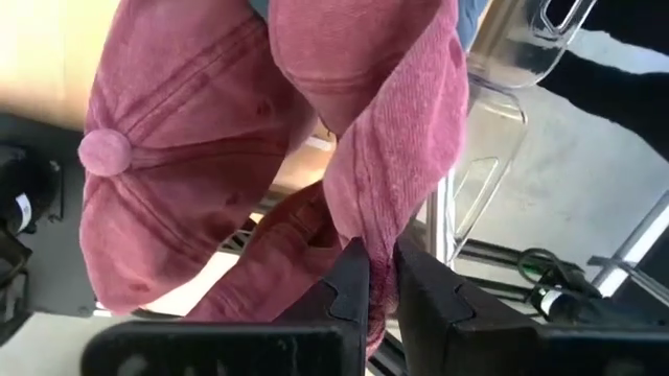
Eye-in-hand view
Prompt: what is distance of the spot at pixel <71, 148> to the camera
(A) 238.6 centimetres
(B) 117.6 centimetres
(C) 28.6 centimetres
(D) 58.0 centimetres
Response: C

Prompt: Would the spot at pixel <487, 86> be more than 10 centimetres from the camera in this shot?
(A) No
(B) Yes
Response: B

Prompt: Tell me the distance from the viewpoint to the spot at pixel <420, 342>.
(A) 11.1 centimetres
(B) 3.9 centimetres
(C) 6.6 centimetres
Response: C

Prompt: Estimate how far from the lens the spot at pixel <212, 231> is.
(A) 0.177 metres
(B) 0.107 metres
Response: A

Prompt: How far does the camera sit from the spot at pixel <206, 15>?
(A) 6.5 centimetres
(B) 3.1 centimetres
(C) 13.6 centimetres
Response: C

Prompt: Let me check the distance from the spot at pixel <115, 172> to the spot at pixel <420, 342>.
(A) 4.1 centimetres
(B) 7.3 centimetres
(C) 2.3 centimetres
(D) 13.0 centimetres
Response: D

